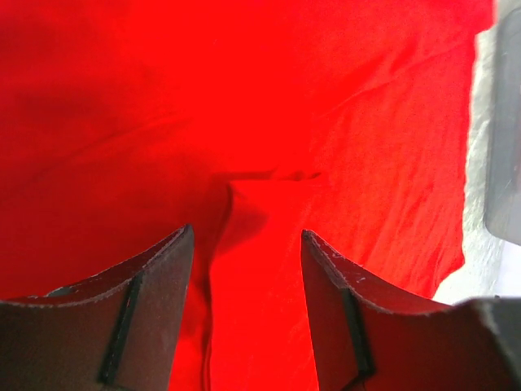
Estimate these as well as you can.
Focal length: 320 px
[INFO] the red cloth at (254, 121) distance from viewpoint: 17.4 centimetres.
